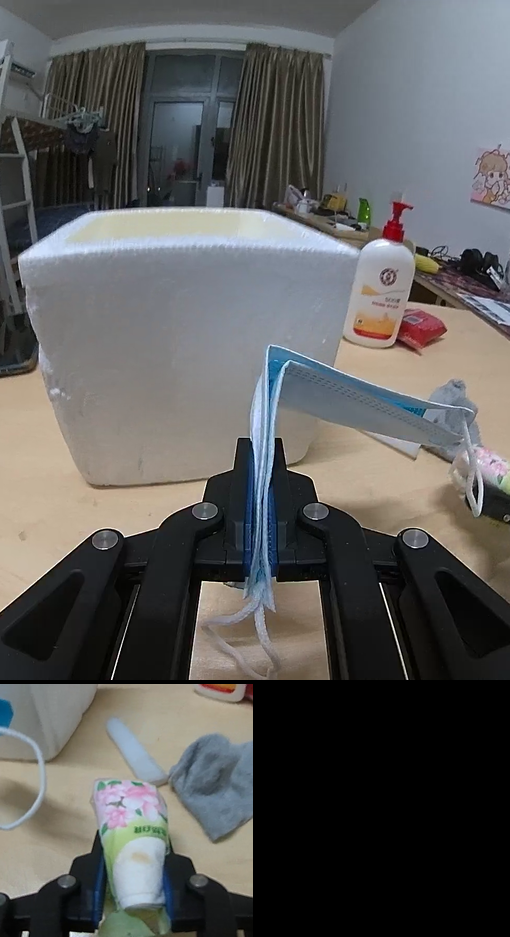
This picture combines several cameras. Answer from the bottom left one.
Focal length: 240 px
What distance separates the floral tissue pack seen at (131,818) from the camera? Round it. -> ~10 cm
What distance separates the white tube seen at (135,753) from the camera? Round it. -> ~22 cm
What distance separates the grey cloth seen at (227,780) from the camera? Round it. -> ~16 cm
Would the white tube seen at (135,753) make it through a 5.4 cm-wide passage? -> yep
